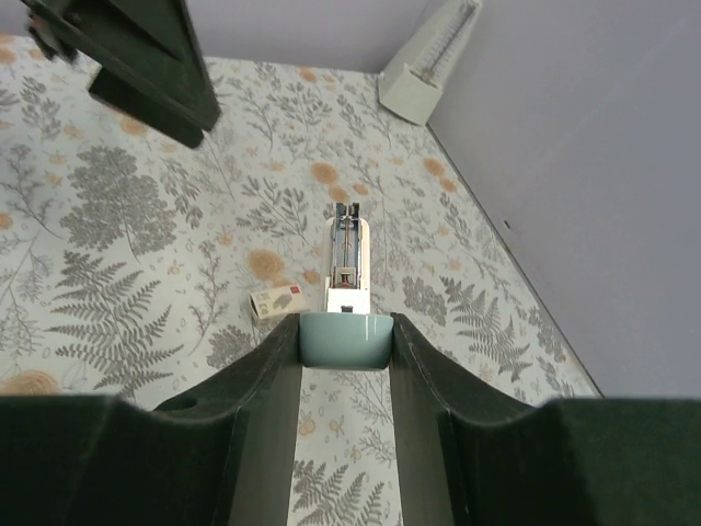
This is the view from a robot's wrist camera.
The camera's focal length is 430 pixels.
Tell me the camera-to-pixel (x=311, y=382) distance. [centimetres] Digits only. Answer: 42.0
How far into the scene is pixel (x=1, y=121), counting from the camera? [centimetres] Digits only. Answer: 45.5
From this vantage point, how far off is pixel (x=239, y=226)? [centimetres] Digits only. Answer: 49.1
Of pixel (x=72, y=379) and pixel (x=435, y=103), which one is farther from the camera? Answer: pixel (x=435, y=103)
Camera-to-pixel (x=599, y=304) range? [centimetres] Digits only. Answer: 57.1
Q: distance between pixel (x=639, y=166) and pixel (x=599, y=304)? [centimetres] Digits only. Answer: 18.2
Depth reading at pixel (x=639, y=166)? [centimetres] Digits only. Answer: 50.8
